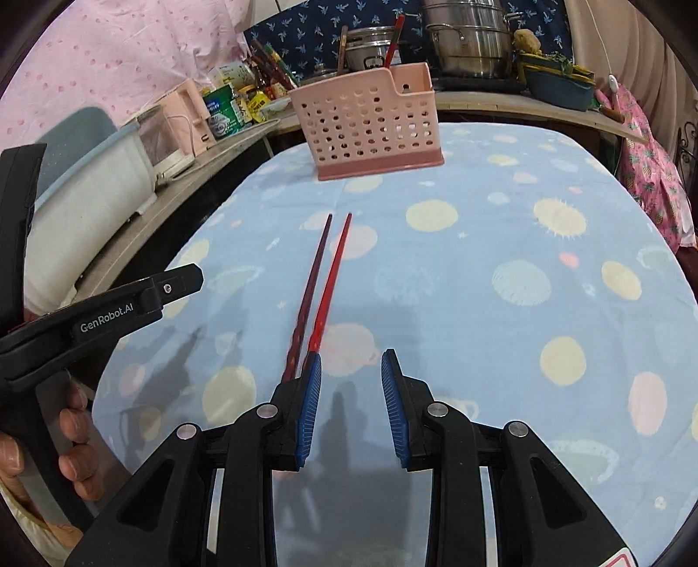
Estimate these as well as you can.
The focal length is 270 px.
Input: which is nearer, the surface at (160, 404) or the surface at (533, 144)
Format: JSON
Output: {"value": "surface at (160, 404)"}
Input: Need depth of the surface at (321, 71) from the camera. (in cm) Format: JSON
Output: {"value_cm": 69.7}
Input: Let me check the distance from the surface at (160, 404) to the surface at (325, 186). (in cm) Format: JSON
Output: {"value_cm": 33.1}
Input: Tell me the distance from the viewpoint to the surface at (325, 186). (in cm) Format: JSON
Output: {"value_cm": 35.6}
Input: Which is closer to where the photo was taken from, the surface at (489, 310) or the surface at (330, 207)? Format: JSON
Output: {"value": "surface at (489, 310)"}
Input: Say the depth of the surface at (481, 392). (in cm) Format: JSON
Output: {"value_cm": 13.6}
